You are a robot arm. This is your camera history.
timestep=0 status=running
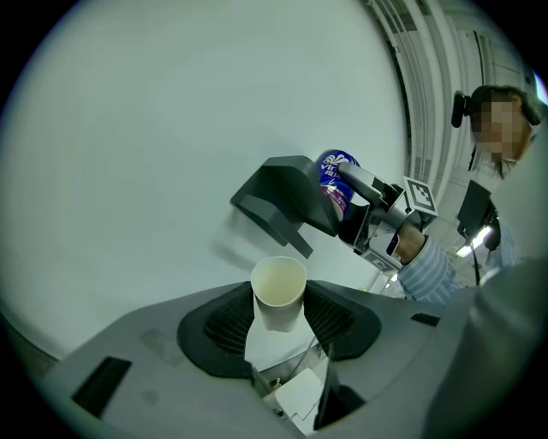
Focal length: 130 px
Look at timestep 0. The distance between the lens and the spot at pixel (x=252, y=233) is 23.6 centimeters.
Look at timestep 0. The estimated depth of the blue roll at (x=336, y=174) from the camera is 18.8 centimeters.
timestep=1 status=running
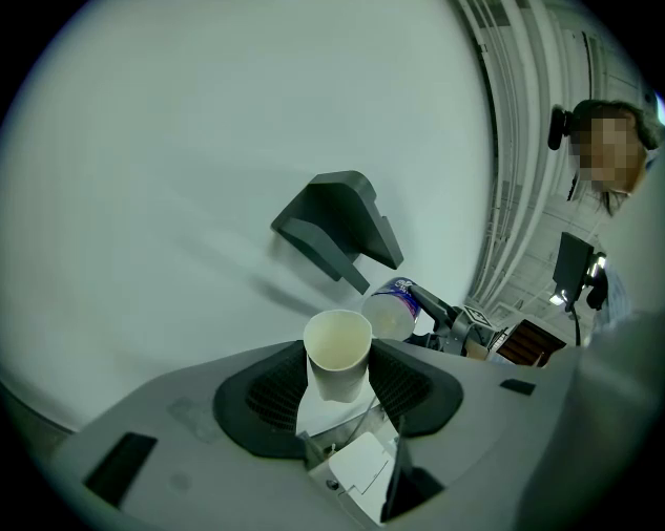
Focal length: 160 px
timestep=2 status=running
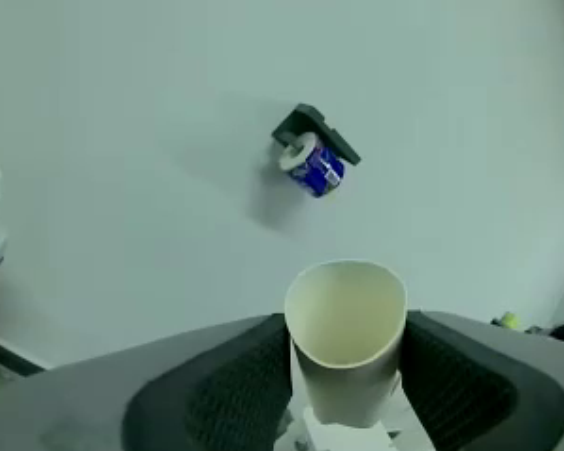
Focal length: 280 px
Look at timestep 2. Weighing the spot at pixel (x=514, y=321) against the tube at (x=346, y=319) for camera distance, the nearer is the tube at (x=346, y=319).
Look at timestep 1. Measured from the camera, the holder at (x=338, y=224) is 25.5 centimeters away.
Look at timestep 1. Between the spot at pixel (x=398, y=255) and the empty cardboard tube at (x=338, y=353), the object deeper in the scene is the spot at pixel (x=398, y=255).
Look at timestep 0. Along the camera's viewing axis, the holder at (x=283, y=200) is 24.8 centimeters out.
